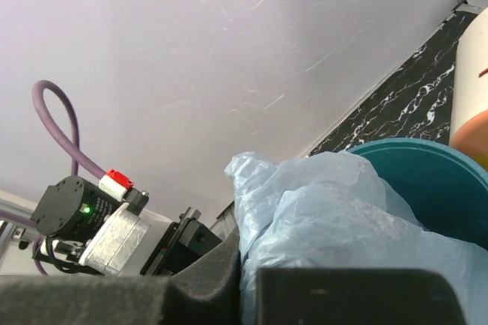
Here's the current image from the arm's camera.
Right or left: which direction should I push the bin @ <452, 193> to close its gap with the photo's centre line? Left
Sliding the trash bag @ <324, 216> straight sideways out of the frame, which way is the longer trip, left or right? Left
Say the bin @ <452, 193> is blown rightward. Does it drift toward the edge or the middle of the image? The edge
